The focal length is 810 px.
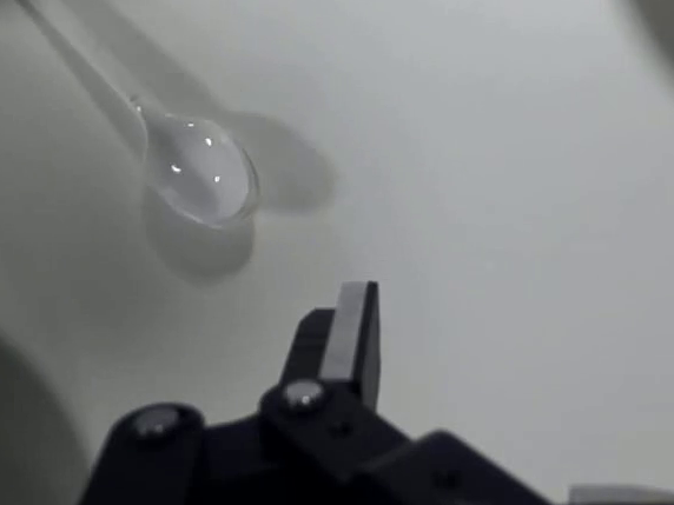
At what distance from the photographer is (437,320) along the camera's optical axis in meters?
0.338

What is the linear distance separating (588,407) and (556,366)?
21 mm

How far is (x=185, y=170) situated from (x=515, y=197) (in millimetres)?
137

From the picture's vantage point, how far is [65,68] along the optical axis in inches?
14.47

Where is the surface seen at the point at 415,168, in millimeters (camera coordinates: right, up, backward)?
(34, 36, -344)

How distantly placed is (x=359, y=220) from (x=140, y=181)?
9.6 cm

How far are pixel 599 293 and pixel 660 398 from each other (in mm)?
50

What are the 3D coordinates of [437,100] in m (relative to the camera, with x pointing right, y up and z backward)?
(0.044, 0.066, -0.344)

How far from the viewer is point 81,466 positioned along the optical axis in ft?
1.163

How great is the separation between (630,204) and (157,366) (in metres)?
0.211

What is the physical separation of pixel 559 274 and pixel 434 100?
92 millimetres

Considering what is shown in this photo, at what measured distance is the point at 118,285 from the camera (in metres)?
0.358

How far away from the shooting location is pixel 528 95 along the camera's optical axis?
33.9 cm

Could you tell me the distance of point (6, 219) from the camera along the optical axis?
36.7 cm

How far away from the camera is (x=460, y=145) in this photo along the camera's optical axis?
342mm

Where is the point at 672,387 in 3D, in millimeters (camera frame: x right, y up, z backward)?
(139, -56, -323)

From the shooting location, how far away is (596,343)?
1.077ft

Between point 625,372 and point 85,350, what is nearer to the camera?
point 625,372

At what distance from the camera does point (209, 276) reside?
0.353 m
